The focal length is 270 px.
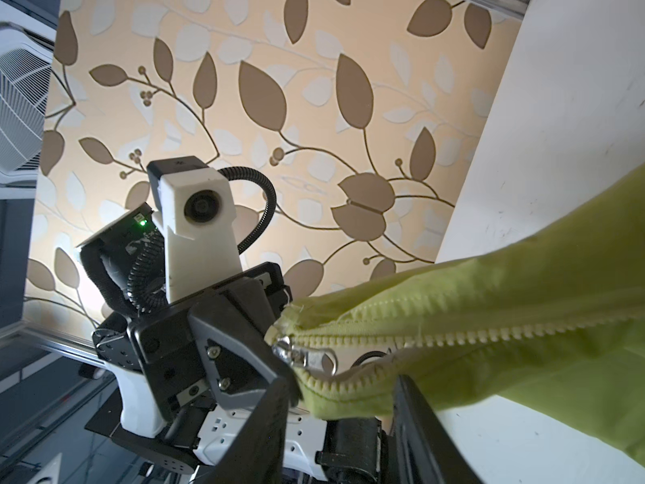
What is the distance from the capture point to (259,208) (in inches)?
25.94

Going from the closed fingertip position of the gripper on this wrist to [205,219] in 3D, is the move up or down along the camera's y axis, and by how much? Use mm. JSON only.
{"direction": "up", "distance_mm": 62}

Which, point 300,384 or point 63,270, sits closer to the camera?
point 300,384

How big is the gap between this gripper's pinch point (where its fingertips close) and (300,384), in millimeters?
45

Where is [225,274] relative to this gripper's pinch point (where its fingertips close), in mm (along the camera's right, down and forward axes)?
(-76, -26, 110)

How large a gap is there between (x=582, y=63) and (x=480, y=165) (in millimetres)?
198

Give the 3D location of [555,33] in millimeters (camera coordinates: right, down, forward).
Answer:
(348, -292, 373)

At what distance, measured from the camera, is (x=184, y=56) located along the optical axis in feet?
2.017

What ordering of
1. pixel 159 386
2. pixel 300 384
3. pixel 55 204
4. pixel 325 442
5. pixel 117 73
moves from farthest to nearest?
pixel 55 204 → pixel 117 73 → pixel 325 442 → pixel 159 386 → pixel 300 384

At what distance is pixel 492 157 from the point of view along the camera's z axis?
45.0 centimetres

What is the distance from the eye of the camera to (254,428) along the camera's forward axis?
75 millimetres

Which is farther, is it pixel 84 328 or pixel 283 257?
pixel 84 328

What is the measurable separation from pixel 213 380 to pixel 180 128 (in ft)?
2.023

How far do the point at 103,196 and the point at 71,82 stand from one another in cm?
23.9

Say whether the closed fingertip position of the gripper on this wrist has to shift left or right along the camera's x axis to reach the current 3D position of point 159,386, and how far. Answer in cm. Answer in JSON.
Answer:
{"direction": "left", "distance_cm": 10.6}

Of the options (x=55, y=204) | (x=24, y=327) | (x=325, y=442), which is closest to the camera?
(x=325, y=442)

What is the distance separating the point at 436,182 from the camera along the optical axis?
614 mm

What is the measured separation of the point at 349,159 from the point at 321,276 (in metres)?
0.273

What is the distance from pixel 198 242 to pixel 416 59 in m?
0.614

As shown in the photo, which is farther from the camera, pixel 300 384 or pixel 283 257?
pixel 283 257

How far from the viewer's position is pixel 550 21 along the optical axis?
397mm

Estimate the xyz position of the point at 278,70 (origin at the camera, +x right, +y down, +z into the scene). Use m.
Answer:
(-0.095, -0.357, 0.602)

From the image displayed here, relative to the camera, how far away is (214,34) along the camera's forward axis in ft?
1.973

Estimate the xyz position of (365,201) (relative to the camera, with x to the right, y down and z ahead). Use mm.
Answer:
(106, -89, 636)

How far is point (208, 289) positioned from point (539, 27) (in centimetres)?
61.5

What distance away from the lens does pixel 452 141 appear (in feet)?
1.953

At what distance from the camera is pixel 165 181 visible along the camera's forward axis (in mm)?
160
